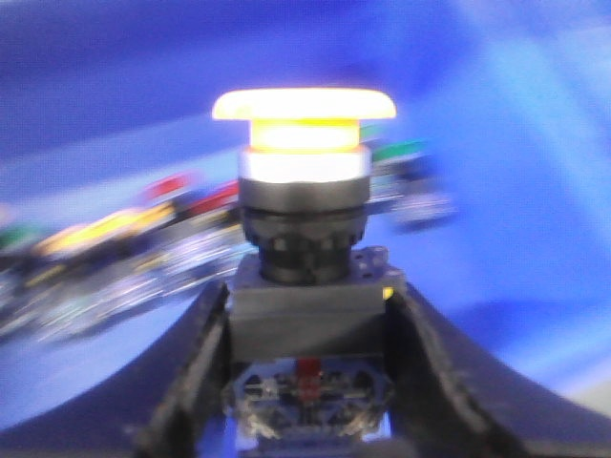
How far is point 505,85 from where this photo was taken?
0.298 meters

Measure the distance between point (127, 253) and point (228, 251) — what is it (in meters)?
0.084

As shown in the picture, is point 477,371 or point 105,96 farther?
point 105,96

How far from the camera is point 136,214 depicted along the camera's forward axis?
0.370m

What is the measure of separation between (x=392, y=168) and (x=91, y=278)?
0.259 m

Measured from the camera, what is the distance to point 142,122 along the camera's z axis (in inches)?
17.30

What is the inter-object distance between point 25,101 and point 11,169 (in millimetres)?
86

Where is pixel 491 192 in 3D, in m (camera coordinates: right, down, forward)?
(0.127, -0.011, 0.324)

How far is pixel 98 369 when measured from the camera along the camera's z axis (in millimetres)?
358

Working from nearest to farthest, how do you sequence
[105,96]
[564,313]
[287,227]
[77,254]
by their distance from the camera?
[287,227], [564,313], [77,254], [105,96]

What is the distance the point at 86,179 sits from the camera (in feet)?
1.396

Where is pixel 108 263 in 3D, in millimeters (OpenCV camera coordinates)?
(-153, 43, 365)

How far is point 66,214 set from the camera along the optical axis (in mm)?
410

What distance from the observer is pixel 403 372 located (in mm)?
94

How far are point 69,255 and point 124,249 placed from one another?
4.1 centimetres

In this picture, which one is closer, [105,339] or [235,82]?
[105,339]

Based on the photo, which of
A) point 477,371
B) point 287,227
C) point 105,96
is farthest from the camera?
point 105,96

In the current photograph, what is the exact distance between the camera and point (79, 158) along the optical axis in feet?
1.422

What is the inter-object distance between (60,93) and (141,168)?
0.305 feet

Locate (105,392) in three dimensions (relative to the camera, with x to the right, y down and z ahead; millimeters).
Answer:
(-29, 27, 69)

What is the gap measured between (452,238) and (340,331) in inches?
12.07

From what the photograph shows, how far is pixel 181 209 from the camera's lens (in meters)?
0.371

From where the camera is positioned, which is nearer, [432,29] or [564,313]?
[564,313]
